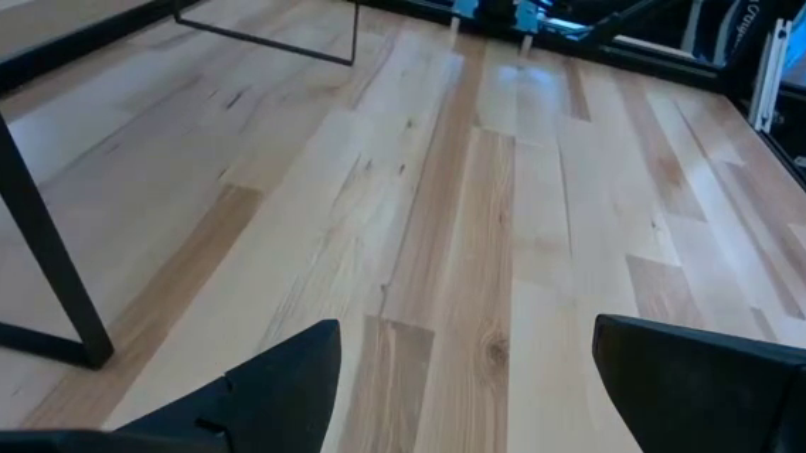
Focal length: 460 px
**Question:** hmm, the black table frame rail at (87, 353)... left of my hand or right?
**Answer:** left

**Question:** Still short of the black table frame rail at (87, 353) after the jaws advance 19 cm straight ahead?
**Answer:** no

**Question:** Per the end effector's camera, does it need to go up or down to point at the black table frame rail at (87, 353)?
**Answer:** down

